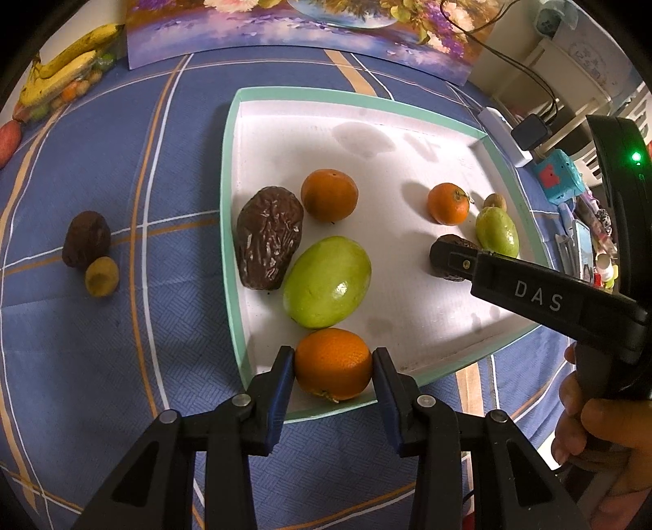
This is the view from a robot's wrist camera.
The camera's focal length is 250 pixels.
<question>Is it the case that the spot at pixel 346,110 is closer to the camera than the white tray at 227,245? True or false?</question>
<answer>False</answer>
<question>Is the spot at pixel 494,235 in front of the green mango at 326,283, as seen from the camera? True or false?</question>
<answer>False</answer>
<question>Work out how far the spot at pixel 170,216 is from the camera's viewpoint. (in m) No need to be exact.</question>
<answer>0.14 m</answer>
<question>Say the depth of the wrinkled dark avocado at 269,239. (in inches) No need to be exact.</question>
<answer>5 in</answer>
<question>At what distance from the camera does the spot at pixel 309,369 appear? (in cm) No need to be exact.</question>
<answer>10 cm</answer>
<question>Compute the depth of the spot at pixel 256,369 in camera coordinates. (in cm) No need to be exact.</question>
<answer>13 cm</answer>
